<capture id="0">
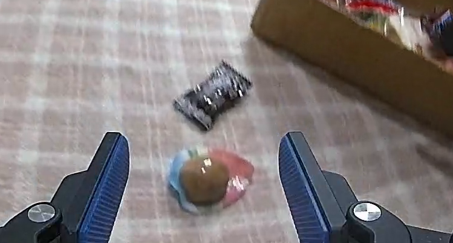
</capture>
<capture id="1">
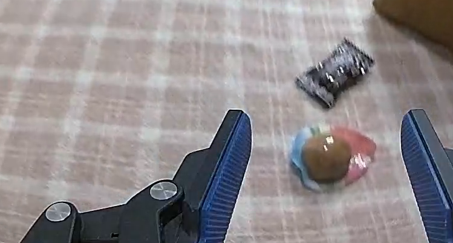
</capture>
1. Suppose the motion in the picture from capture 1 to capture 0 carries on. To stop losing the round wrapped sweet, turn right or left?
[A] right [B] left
B
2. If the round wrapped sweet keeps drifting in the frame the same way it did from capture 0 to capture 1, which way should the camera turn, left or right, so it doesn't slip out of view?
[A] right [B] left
A
